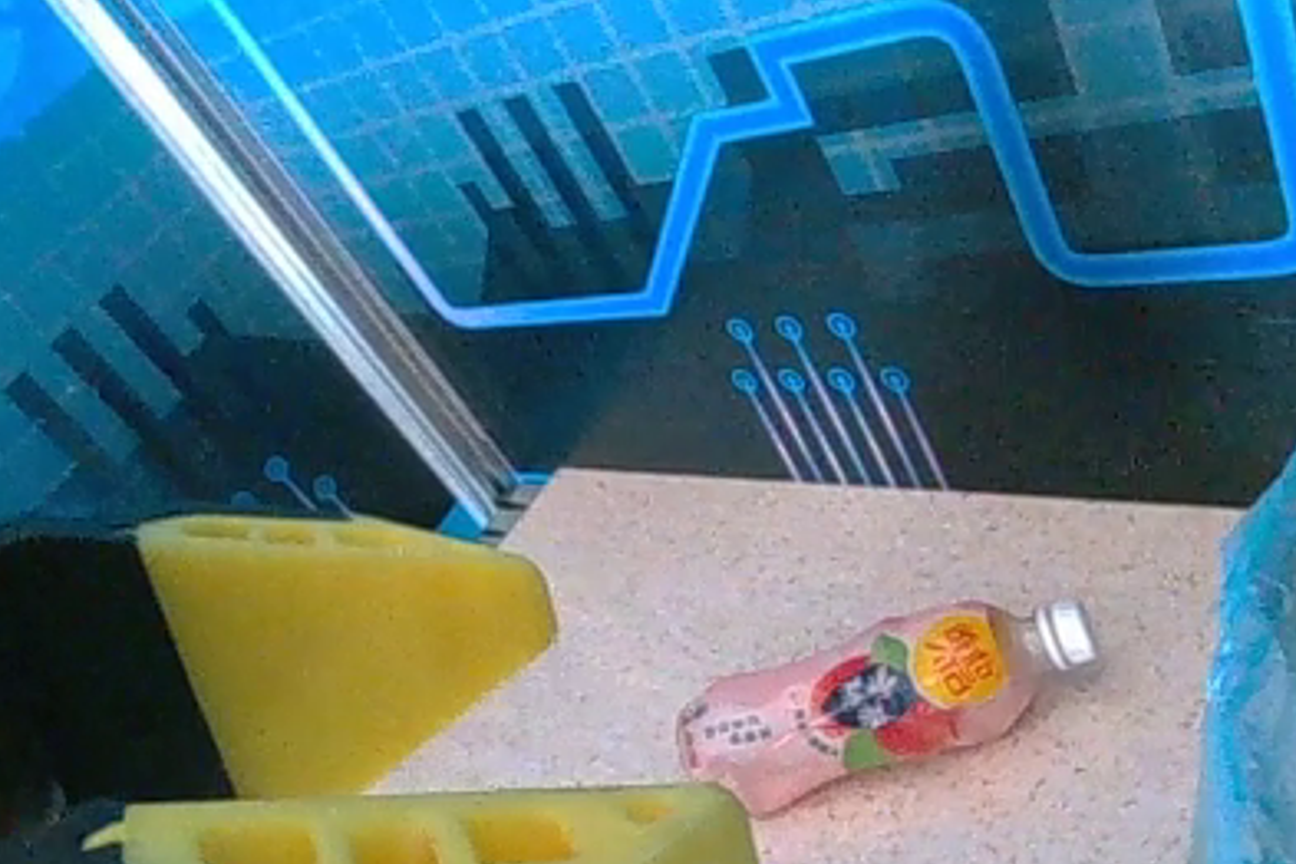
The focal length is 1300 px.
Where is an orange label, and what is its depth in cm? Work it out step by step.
Pixel: (957, 661)
Edges: (939, 618), (972, 704)
Size in pixels = sqrt((972 - 939)**2 + (704 - 618)**2) = 92 px
Real size ~ 4.2 cm
Depth = focal length * real size / size in pixels = 1300 * 4.2 / 92 = 59.3 cm
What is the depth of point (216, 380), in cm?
91.1
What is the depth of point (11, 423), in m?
0.814
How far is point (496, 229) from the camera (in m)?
0.819
